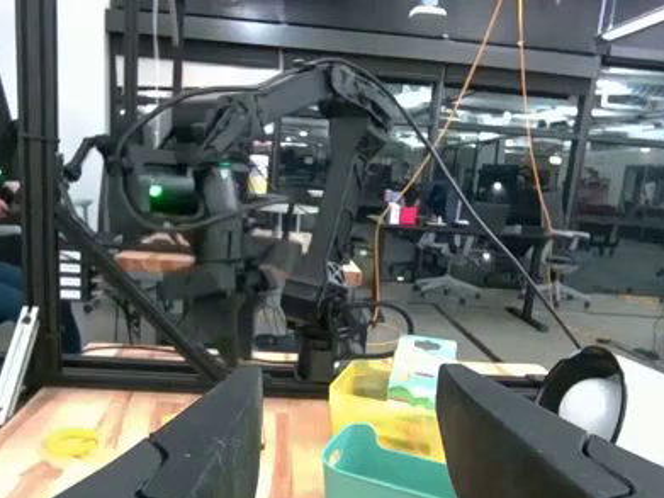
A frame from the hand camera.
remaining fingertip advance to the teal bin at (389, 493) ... 10.4 inches
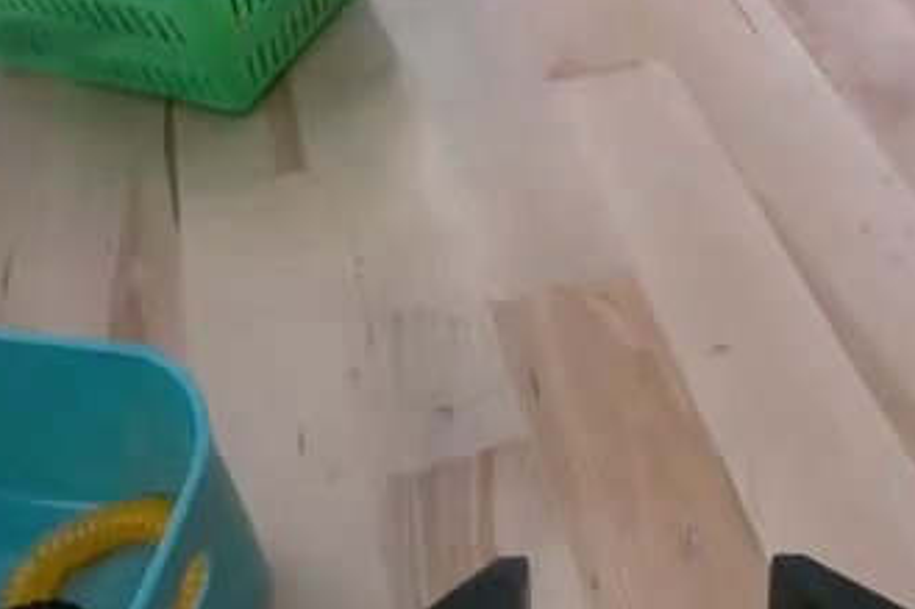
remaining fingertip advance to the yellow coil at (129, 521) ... 3.9 inches
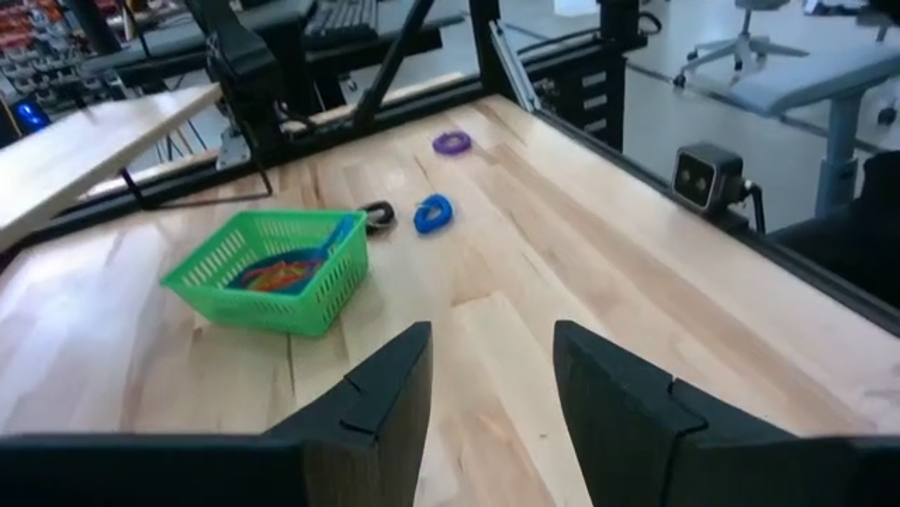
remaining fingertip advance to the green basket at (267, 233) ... 13.2 inches
